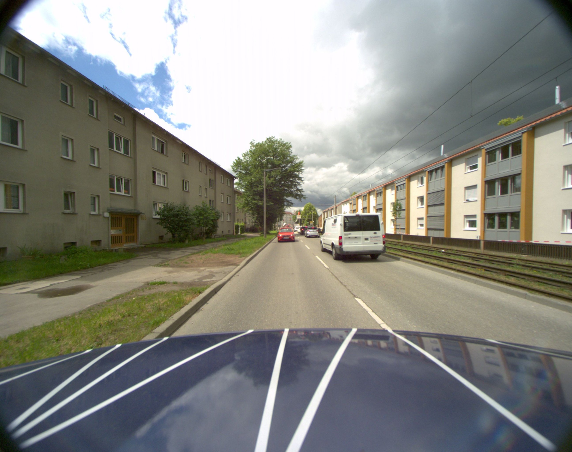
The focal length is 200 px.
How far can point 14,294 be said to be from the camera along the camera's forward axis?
16.8ft

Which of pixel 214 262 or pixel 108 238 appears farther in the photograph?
pixel 108 238

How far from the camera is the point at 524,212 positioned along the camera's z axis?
13685 millimetres

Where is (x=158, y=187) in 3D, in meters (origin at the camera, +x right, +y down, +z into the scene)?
(-10.03, -3.16, 15.69)

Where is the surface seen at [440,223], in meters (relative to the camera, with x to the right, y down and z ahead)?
(16.33, -0.45, 21.37)

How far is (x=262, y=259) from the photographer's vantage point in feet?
34.0

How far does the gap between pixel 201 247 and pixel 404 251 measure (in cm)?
1401

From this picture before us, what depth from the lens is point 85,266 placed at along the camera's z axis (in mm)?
7611

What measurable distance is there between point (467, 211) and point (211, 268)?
22.6 m

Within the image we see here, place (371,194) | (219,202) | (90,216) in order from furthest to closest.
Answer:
(371,194) → (219,202) → (90,216)

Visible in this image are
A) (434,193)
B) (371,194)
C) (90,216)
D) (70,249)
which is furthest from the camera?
(371,194)

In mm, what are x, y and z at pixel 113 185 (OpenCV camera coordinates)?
(-11987, -2961, 13871)

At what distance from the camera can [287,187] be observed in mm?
33193

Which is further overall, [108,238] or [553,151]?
[553,151]

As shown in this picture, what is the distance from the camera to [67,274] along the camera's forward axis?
6.84m

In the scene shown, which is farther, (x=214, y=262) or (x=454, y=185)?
(x=454, y=185)

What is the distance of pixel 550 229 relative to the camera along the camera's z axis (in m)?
12.7

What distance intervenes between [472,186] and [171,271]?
79.1ft

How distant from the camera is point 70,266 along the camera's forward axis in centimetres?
748

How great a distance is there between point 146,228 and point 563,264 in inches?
876

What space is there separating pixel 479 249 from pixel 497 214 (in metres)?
6.77

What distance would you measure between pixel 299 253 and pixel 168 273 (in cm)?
725

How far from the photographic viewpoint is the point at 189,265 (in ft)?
27.7
